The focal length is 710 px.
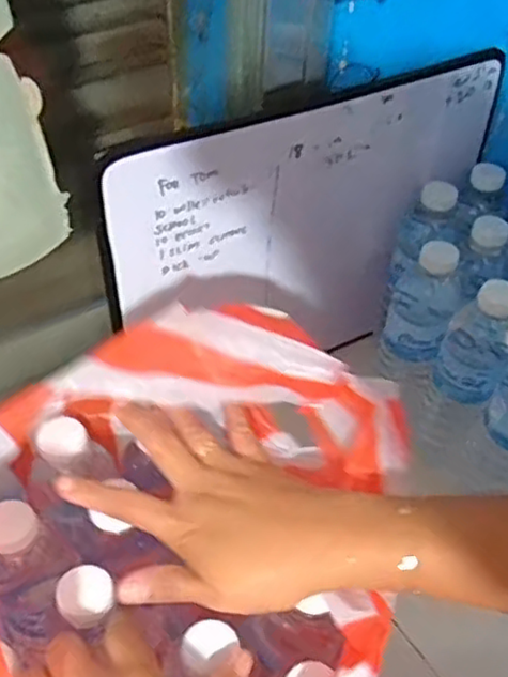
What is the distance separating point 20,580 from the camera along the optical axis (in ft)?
1.410

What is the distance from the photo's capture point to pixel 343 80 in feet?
1.912

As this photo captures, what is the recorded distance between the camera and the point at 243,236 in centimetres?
61.7

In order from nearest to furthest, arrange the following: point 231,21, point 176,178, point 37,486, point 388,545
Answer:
point 388,545, point 37,486, point 176,178, point 231,21

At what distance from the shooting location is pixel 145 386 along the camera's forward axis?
42.1 centimetres

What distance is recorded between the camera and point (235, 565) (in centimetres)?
36.6

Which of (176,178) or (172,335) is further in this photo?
(176,178)

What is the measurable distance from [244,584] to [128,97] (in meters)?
0.624

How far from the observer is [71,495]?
0.401 m

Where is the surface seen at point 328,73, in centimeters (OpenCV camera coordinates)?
(5.8, -20.4, 57.4)

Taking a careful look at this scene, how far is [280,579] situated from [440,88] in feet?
1.509

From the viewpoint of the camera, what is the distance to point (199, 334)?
41.2 centimetres

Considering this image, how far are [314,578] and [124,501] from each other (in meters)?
0.116

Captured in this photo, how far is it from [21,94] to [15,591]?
31.3 centimetres

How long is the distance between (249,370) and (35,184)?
218 mm

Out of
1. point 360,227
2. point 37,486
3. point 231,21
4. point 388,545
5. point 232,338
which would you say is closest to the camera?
point 388,545

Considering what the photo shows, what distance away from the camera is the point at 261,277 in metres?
0.661

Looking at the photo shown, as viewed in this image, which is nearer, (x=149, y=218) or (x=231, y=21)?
(x=149, y=218)

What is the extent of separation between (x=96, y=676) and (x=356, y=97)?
473 mm

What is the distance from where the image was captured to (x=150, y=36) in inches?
30.52

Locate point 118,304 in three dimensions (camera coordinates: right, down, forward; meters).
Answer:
(-0.112, -0.027, 0.593)

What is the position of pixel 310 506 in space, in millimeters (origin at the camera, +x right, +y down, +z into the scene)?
(30, 88, 366)

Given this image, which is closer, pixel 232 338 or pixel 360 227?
pixel 232 338
